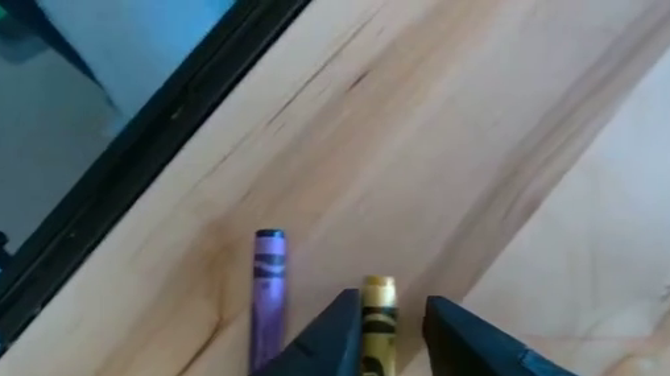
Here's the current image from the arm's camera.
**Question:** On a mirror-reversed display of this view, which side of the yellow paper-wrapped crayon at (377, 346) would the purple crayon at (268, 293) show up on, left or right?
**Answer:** Right

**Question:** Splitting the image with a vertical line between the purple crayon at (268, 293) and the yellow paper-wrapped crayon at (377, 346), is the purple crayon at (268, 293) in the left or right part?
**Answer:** Left

